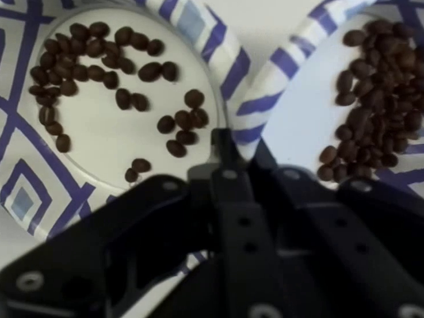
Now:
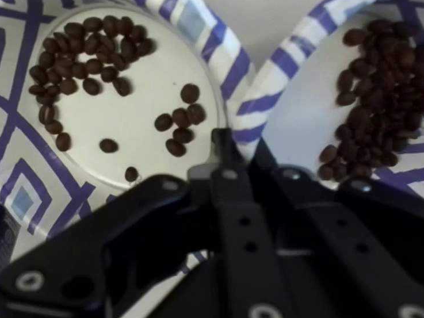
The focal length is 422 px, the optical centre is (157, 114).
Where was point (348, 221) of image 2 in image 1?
on the gripper
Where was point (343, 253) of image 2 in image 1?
on the gripper
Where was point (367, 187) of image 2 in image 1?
on the gripper
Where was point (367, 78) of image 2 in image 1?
moved
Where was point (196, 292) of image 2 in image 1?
on the gripper
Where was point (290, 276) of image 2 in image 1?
on the gripper
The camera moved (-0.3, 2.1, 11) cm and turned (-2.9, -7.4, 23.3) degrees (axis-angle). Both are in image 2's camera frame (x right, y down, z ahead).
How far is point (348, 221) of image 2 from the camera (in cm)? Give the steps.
In image 1: it moves with the camera, so can't triangulate
Depth by eye: about 9.8 cm
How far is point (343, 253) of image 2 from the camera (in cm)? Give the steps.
In image 1: it moves with the camera, so can't triangulate
Depth by eye: about 8.7 cm
